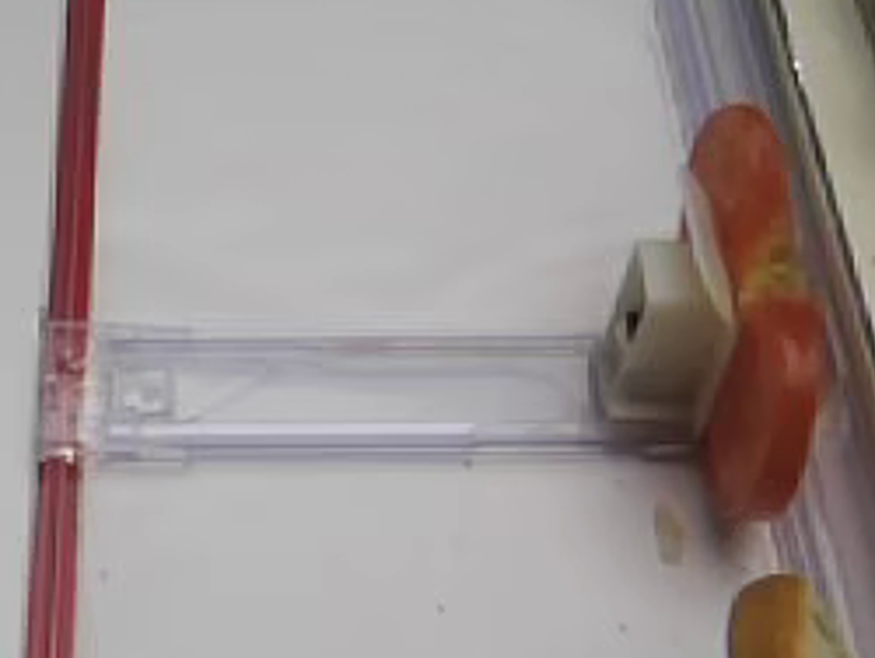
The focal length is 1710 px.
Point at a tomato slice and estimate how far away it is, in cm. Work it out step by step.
Position in the image: (775, 383)
Endpoints: (734, 521), (799, 296)
Span in the image = sqrt((799 - 734)**2 + (521 - 296)**2) = 234 px
Physical span ~ 4.9 cm
Distance from the camera = focal length * physical span / span in the image = 1710 * 4.9 / 234 = 35.8 cm
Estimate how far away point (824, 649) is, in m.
0.278
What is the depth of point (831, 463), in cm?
39.1
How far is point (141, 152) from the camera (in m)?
0.453
